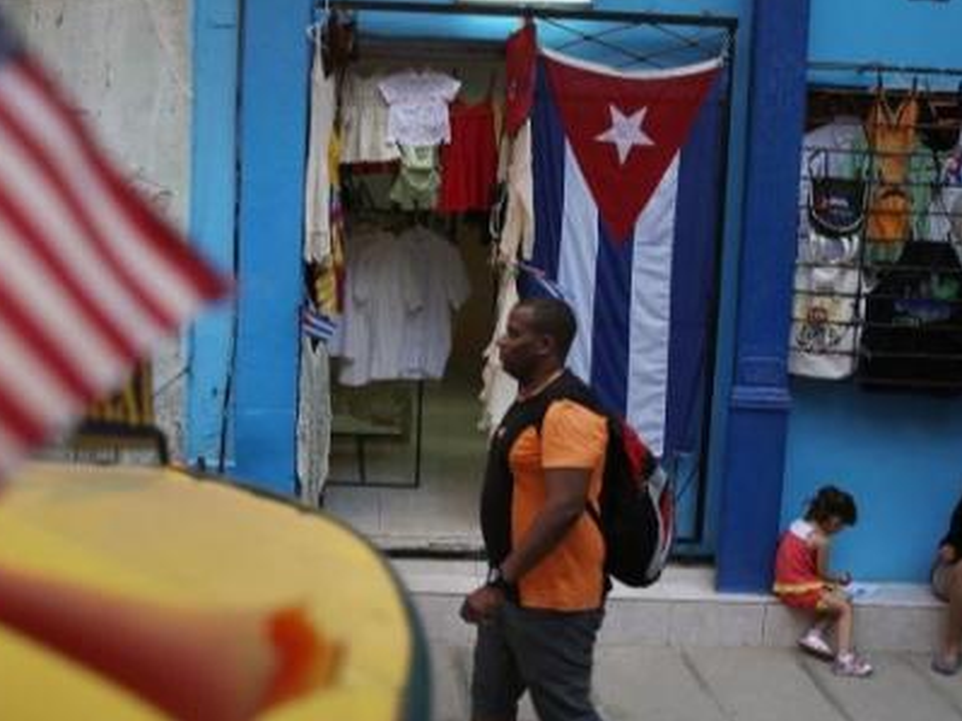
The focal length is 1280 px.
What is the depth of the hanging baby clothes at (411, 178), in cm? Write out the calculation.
Opposite edges: (414, 146), (414, 210)
Real size ≈ 31.4 cm
Size in the image = 210 - 146 = 64 px
Depth = focal length · real size / size in the image = 1280 · 31.4 / 64 = 628.0 cm
